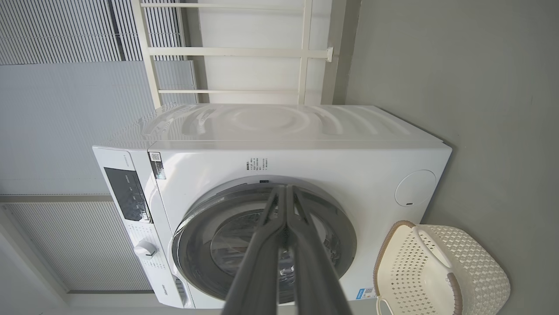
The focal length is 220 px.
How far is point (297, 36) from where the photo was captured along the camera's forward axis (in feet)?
3.379
